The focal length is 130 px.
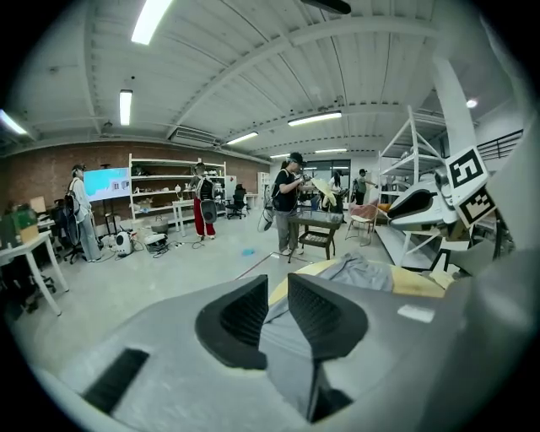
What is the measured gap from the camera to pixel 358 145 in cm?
408.9

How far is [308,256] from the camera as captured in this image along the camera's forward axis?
1.840 m

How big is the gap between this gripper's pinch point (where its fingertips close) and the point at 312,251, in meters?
2.048

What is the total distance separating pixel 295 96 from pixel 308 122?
3.962 feet

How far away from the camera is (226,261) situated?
1683 millimetres

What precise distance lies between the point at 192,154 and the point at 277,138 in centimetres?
303.8

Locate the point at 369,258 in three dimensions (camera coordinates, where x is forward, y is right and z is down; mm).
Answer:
(1654, 1491, 720)

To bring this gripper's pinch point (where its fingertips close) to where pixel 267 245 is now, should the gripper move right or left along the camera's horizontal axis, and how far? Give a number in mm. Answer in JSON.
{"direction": "left", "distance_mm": 139}

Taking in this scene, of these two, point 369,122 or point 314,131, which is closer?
point 369,122

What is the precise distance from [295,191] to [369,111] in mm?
2462

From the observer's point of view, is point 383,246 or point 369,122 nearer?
point 383,246

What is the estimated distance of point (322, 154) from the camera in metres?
5.308

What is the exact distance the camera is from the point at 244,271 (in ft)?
4.847

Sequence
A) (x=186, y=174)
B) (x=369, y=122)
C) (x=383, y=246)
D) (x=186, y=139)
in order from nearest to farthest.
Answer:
(x=383, y=246) → (x=369, y=122) → (x=186, y=139) → (x=186, y=174)

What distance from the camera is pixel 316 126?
327.8 cm

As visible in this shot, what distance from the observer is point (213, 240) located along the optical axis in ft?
7.651

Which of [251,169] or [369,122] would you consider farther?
[251,169]

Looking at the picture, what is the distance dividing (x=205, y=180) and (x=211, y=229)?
0.991 meters

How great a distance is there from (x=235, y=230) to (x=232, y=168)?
3278 millimetres

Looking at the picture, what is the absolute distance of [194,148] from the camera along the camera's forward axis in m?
3.651

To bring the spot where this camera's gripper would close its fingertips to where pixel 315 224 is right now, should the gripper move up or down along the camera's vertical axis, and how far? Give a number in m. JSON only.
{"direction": "down", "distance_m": 0.073}

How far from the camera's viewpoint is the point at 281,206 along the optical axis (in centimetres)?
165.1

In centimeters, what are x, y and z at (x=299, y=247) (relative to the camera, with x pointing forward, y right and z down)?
(215.6, 43.0, 61.2)

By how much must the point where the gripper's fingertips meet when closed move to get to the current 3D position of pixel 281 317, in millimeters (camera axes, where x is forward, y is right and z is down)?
(123, 7, 178)

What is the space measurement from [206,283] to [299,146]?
5.189 meters

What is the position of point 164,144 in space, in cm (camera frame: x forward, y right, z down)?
(289.7, -334.2, -207.9)

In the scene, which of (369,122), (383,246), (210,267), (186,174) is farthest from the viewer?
(186,174)
